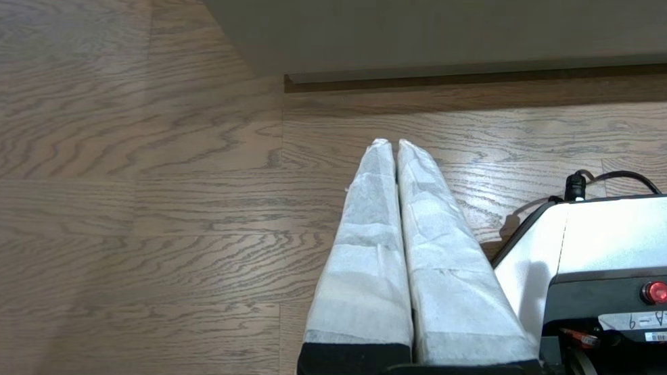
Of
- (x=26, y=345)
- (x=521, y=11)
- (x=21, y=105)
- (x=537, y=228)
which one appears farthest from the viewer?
(x=21, y=105)

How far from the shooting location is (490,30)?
695mm

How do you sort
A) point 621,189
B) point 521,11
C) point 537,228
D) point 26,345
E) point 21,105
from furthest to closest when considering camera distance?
point 21,105, point 26,345, point 621,189, point 521,11, point 537,228

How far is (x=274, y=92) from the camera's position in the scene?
947mm

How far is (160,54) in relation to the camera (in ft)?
3.286

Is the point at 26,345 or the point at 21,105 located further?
the point at 21,105

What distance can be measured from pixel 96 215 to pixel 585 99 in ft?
3.354

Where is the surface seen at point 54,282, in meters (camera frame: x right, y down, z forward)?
(-0.560, 0.192, 0.921)

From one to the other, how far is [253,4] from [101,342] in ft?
2.295

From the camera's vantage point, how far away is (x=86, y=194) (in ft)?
3.117

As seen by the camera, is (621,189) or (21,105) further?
(21,105)

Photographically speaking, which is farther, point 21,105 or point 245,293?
point 21,105

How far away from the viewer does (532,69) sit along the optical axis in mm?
849

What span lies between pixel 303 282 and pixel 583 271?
0.486 m

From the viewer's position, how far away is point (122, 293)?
89.5 cm

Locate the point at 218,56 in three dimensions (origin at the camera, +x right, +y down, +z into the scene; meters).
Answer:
(-0.252, -0.288, 0.982)

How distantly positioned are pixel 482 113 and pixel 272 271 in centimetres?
52.2

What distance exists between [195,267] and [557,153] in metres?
0.743

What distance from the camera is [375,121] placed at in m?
0.905

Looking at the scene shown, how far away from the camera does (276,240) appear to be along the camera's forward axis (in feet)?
2.880

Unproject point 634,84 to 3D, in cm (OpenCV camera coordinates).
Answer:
(60.3, -20.8, 85.3)

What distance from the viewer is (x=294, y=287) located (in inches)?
33.64

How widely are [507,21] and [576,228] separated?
331 millimetres
